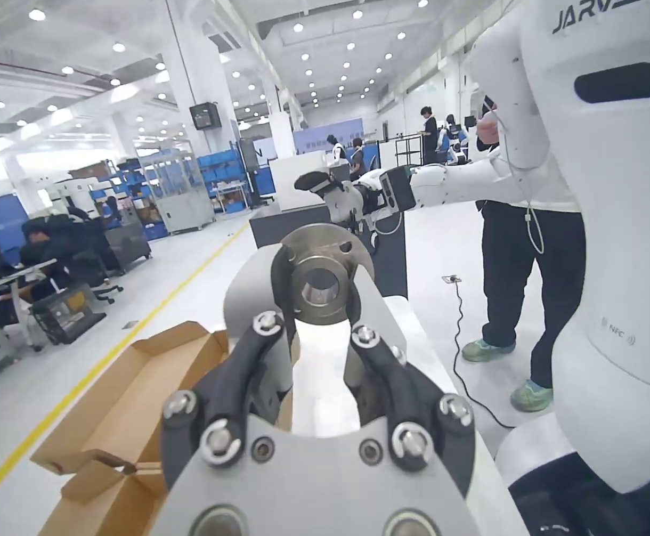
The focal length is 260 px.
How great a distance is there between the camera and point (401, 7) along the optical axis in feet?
15.83

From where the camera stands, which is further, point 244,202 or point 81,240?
point 244,202

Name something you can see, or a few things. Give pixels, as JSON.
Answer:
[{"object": "central bore", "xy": [318, 279]}]

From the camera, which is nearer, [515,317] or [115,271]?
[515,317]

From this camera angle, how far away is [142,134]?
239.65 inches

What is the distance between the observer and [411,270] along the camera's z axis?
2.43 m

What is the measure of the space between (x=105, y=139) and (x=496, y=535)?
8.71 meters

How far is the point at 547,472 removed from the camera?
0.61m

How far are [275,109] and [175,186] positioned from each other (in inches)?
111.06

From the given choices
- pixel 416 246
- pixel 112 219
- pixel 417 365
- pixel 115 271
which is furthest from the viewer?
pixel 112 219

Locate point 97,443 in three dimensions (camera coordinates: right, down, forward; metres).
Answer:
(-0.429, 0.330, 0.426)

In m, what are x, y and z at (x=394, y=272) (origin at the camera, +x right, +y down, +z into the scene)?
(0.352, 0.023, 1.306)

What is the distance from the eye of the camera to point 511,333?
1.29 m

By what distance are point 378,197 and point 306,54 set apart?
744.0 cm

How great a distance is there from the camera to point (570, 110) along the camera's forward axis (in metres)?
0.20

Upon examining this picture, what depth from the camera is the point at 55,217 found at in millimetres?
2715

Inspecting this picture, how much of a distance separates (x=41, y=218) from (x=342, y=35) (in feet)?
21.86

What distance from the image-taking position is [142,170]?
5450 millimetres
